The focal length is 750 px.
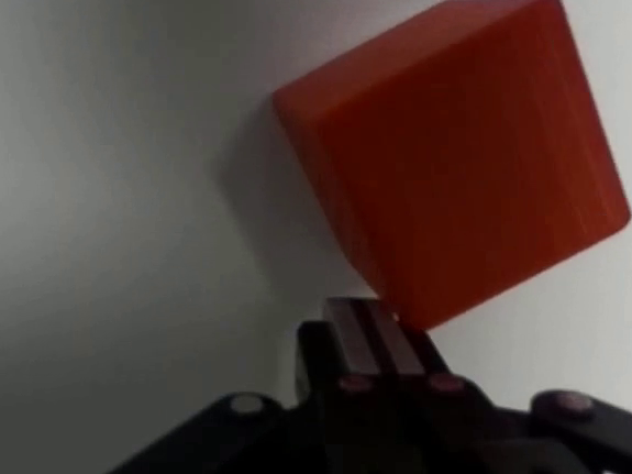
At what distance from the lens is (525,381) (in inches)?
8.70

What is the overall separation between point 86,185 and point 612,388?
0.521 feet

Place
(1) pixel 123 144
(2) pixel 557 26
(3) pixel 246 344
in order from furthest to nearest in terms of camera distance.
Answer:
(3) pixel 246 344
(1) pixel 123 144
(2) pixel 557 26

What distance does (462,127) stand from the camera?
14.3 cm

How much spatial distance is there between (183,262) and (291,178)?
34mm

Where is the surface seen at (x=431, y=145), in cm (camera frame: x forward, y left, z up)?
(14.3, -2.1, 1.7)

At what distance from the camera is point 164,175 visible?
182mm

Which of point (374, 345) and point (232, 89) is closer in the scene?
point (374, 345)

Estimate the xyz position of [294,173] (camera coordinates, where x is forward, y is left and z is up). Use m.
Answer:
(0.189, 0.006, 0.016)

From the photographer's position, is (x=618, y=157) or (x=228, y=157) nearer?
(x=228, y=157)

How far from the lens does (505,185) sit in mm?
147

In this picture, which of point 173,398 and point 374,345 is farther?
point 173,398

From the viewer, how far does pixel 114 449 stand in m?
0.196

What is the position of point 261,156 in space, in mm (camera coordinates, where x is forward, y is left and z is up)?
(186, 14, 20)

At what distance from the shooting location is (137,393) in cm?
19.4

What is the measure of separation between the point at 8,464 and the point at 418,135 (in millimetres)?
136

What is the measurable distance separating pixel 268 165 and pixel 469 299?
62 mm

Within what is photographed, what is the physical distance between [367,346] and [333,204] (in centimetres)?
3.5

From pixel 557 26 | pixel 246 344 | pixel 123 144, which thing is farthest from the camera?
pixel 246 344

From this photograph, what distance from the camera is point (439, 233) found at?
148 millimetres

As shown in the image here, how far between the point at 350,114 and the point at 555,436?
0.063 metres

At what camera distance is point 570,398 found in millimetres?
127

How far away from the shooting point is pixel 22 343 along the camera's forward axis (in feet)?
0.601
